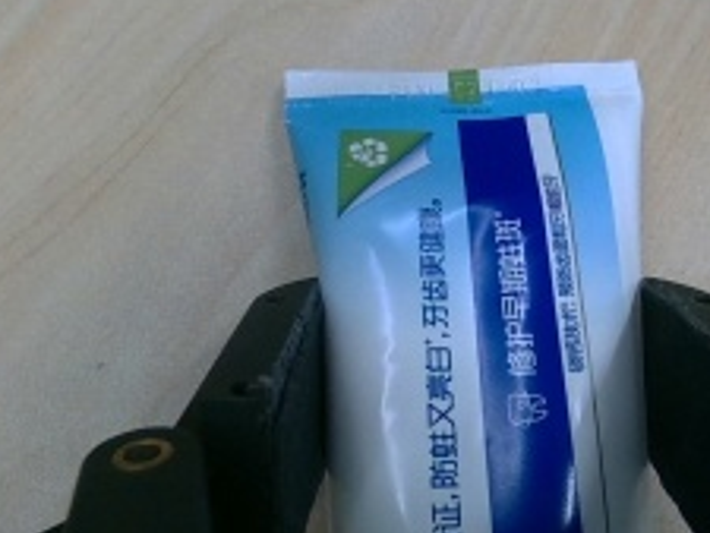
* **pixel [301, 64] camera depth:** 0.125 m.
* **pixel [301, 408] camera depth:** 0.079 m.
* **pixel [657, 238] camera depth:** 0.112 m.
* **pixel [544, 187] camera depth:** 0.087 m.
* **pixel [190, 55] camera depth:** 0.128 m.
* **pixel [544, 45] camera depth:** 0.122 m.
